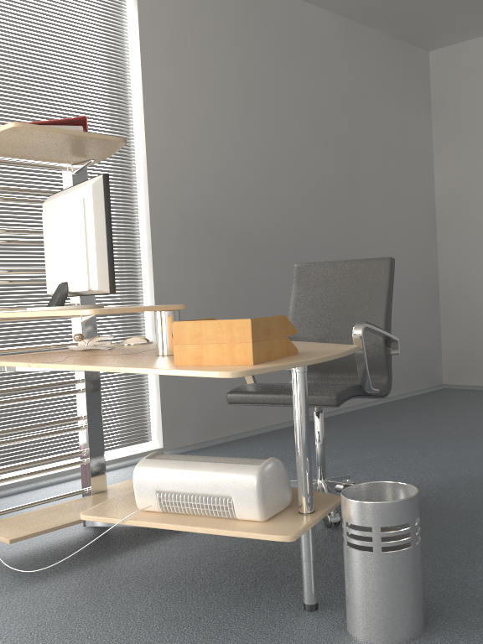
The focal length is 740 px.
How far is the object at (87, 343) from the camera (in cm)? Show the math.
Endpoints: (69, 346), (112, 345)
Actual span ~ 16.4 cm
Apparent span = sqrt((112 - 69)**2 + (346 - 345)**2) = 43 px
Distance from the camera = focal length * actual span / apparent span = 740 * 16.4 / 43 = 282.2 cm
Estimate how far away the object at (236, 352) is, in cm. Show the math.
Endpoints: (174, 357), (297, 348)
Actual span ~ 34.0 cm
Apparent span = sqrt((297 - 174)**2 + (357 - 348)**2) = 123 px
Distance from the camera = focal length * actual span / apparent span = 740 * 34.0 / 123 = 204.6 cm
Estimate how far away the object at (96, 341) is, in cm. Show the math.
Endpoints: (76, 343), (111, 340)
Actual span ~ 13.5 cm
Apparent span = sqrt((111 - 76)**2 + (343 - 340)**2) = 35 px
Distance from the camera = focal length * actual span / apparent span = 740 * 13.5 / 35 = 285.4 cm
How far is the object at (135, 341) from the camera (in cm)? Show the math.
Endpoints: (122, 343), (150, 340)
Actual span ~ 11.6 cm
Apparent span = sqrt((150 - 122)**2 + (343 - 340)**2) = 28 px
Distance from the camera = focal length * actual span / apparent span = 740 * 11.6 / 28 = 306.6 cm
